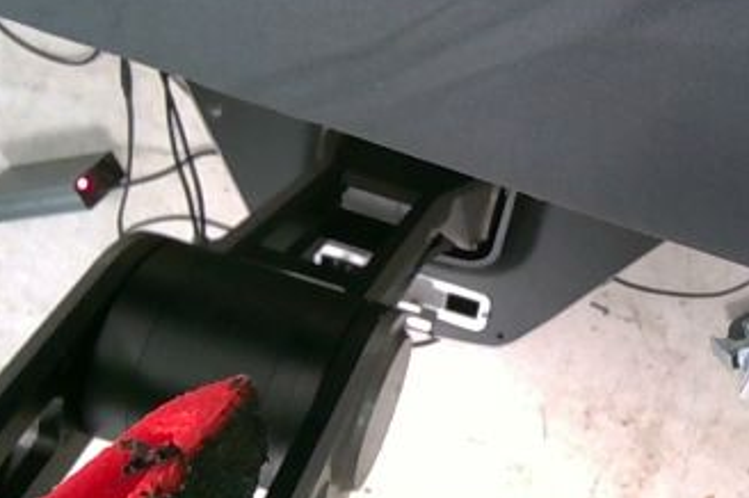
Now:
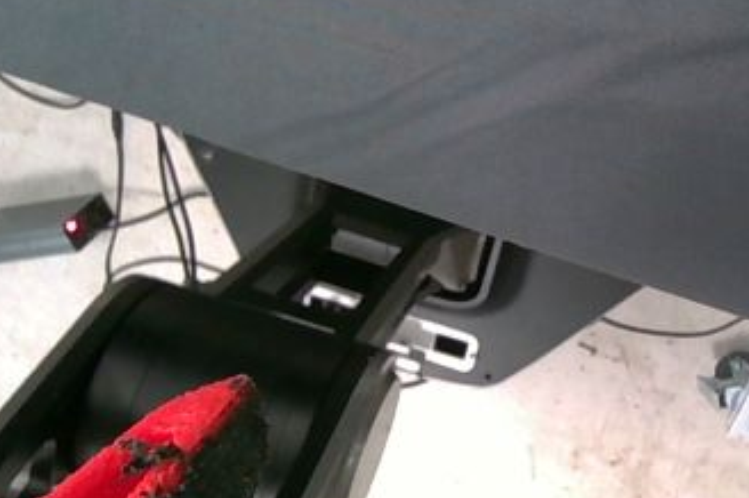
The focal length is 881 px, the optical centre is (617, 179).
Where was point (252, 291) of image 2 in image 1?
[260, 248]
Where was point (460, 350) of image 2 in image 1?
[471, 309]
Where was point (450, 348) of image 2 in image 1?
[462, 307]
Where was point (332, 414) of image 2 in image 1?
[341, 374]
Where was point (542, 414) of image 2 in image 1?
[554, 374]
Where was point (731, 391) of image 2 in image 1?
[744, 352]
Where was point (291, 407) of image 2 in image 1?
[299, 368]
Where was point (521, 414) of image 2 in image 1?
[533, 374]
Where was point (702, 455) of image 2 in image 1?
[714, 416]
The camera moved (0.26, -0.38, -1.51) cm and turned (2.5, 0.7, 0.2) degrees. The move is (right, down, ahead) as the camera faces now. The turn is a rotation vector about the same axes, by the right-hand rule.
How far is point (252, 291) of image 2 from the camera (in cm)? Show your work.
Match in image 1: (260, 248)
Lens distortion: small
Without the rotation = (260, 248) rotated by (-2.5, -0.7, -0.2) degrees = (246, 289)
Disparity in x = 246 − 252 = -6 px, too small to triangulate
Estimated depth ≈ 61.6 cm
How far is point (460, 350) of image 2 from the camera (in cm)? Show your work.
Match in image 1: (471, 309)
Lens distortion: small
Without the rotation = (471, 309) rotated by (-2.5, -0.7, -0.2) degrees = (459, 349)
Disparity in x = 459 − 460 = -1 px, too small to triangulate
Estimated depth ≈ 99.2 cm
